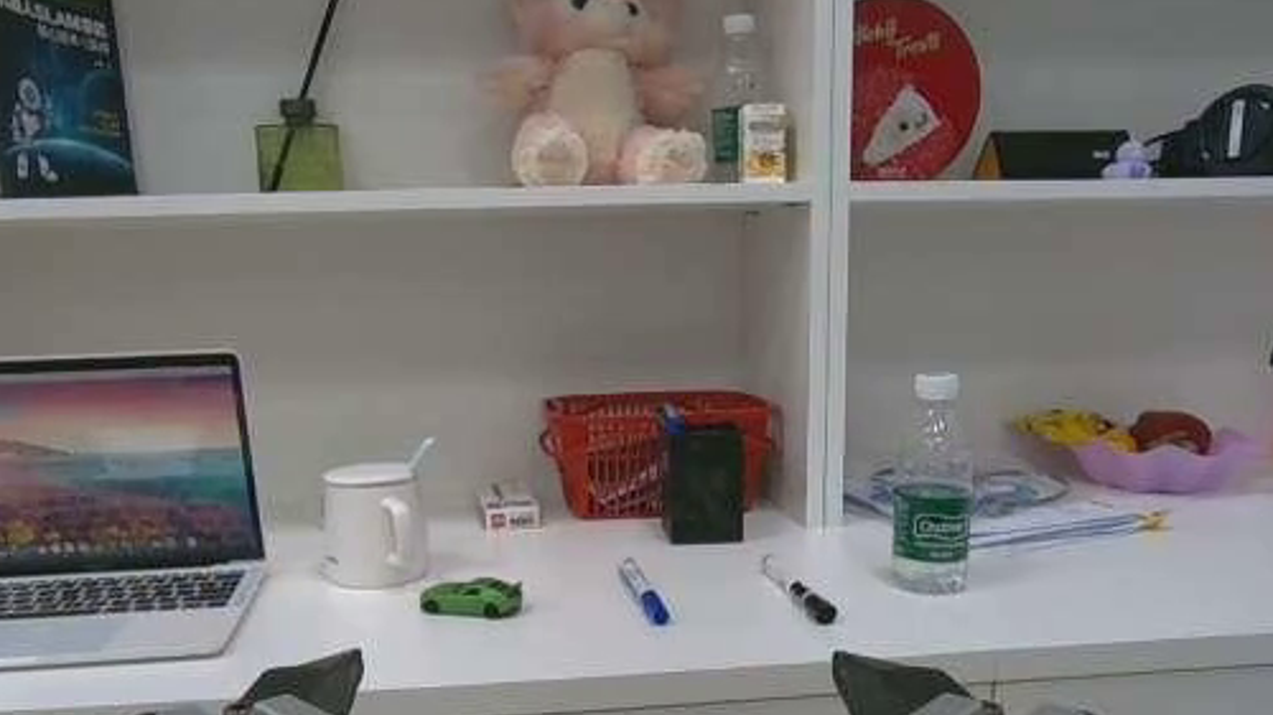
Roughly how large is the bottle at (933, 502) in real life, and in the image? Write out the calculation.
Physical span: about 17.4 cm
Edge pixels: (933, 375), (933, 591)
Span in the image = 591 - 375 = 216 px
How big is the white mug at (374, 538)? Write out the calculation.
Physical span: about 10.5 cm
Edge pixels: (374, 464), (374, 586)
Span in the image = 586 - 464 = 122 px
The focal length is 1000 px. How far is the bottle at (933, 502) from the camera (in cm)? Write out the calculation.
Depth = focal length * physical span / span in the image = 1000 * 17.4 / 216 = 80.6 cm
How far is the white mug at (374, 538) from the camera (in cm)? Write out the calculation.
Depth = focal length * physical span / span in the image = 1000 * 10.5 / 122 = 86.1 cm
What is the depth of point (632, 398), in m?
1.203
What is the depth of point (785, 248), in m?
1.041
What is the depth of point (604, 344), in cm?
119.8
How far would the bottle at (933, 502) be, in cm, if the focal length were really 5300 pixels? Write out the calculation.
Depth = focal length * physical span / span in the image = 5300 * 17.4 / 216 = 426.9 cm
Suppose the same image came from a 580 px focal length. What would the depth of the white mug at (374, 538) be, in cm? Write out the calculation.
Depth = focal length * physical span / span in the image = 580 * 10.5 / 122 = 49.9 cm
